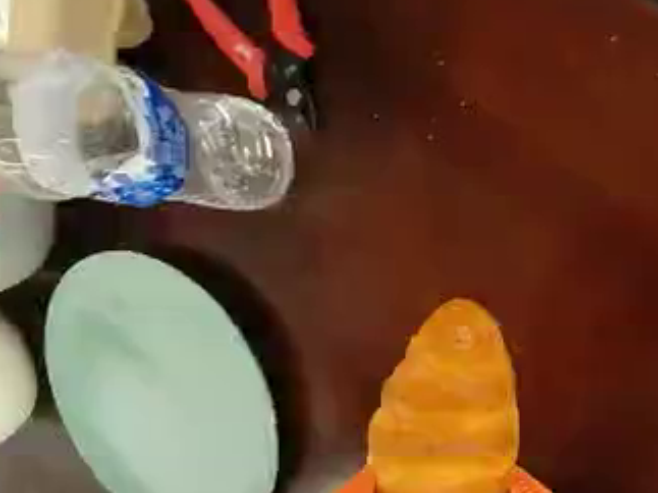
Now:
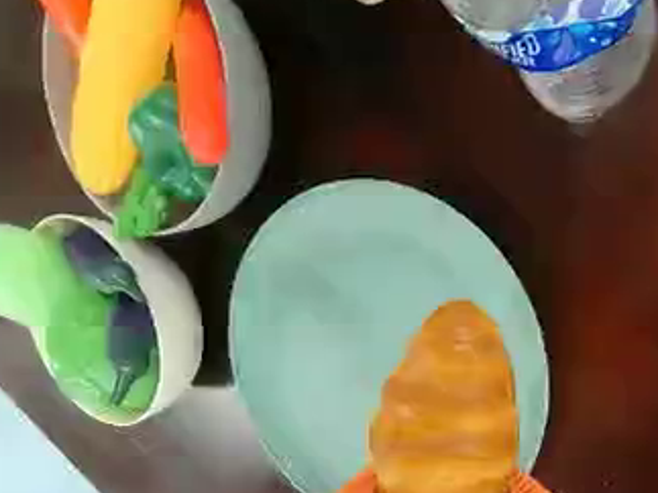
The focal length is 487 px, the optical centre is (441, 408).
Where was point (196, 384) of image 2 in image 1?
[34, 417]
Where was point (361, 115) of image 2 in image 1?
hidden
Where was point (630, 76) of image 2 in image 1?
[259, 186]
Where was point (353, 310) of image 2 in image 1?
[141, 353]
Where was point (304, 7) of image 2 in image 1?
hidden
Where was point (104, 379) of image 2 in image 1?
out of view
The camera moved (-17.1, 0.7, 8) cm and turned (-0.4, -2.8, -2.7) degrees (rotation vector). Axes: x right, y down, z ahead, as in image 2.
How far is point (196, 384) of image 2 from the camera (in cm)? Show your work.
Match in image 1: (34, 417)
Lens distortion: small
Corrected for the turn = (34, 417) rotated by (0.4, 2.8, 2.7) degrees = (73, 395)
Parallax in x = 73 - 196 = -123 px
Pixels from centre = 73 - 441 = -368 px
Depth = (focal length * move right - pixels from centre * move ahead) / parallax = (487 * (-17.1) - (-368) * 8) / (-123) = (-8327.7 - (-2944)) / (-123) = -5383.7 / (-123) = 43.8 cm
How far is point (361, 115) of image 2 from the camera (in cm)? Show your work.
Match in image 1: hidden, so can't triangulate
Estimated depth ~ 30.2 cm
